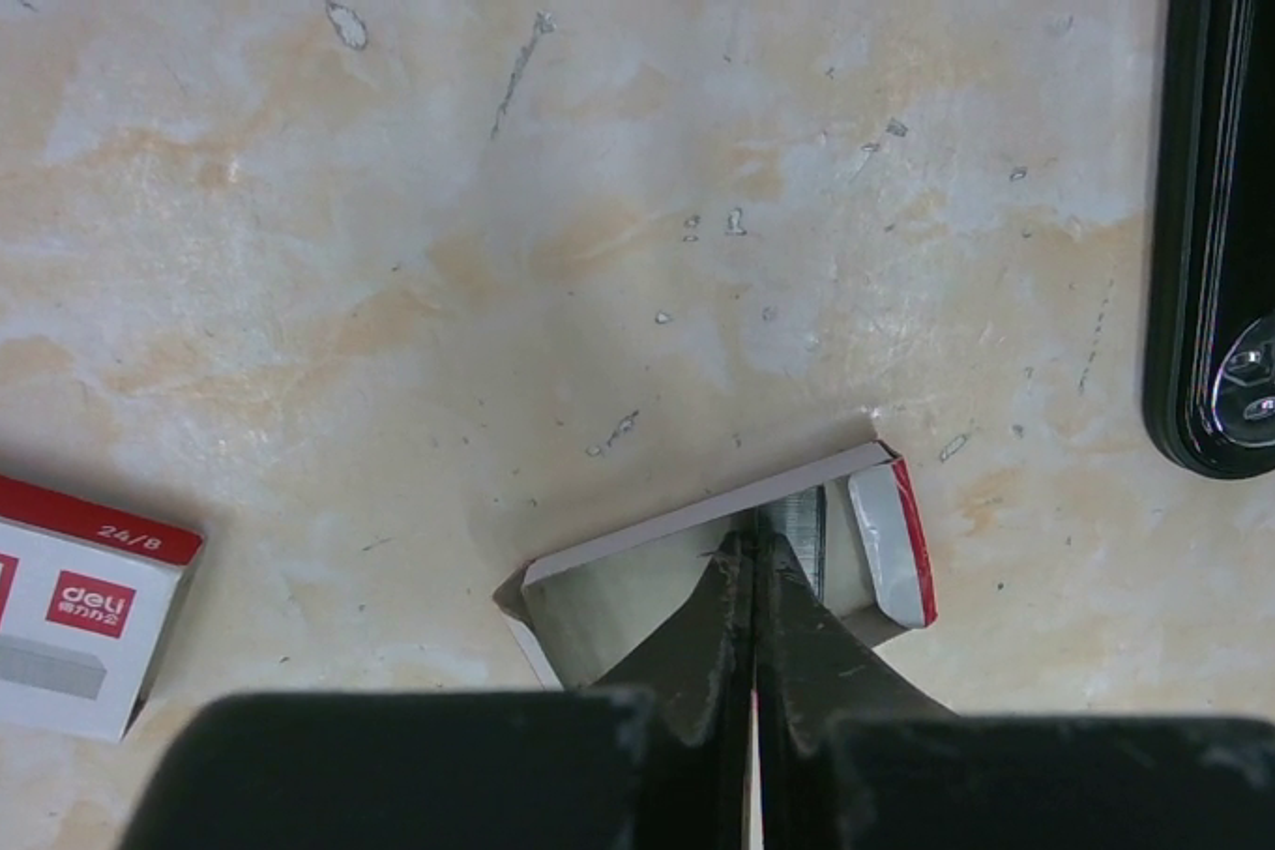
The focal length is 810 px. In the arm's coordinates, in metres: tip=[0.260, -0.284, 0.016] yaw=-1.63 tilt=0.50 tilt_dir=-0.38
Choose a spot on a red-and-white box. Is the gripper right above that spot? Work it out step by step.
Red-and-white box: pixel (68, 570)
Going straight down, the gripper lands at: (752, 543)
Offset right in the picture ≈ -0.106 m
Offset up in the picture ≈ 0.012 m (as if seen from straight overhead; perspective puts the point's pixel below the landing spot)
Picture right, in the arm's axes = (cos(yaw), sin(yaw)) = (cos(-1.63), sin(-1.63)) = (-0.059, -0.998)
Picture up, in the arm's axes = (-sin(yaw), cos(yaw)) = (0.998, -0.059)
Move = offset right · picture right + offset up · picture up = -0.106 · (-0.059, -0.998) + 0.012 · (0.998, -0.059) = (0.018, 0.105) m
Goal = tip + move = (0.260, -0.284) + (0.018, 0.105) = (0.278, -0.179) m
Length of the move = √(0.018² + 0.105²) = 0.107 m
Lined up (within 0.02 m)? 0.107 ≥ 0.02, so no
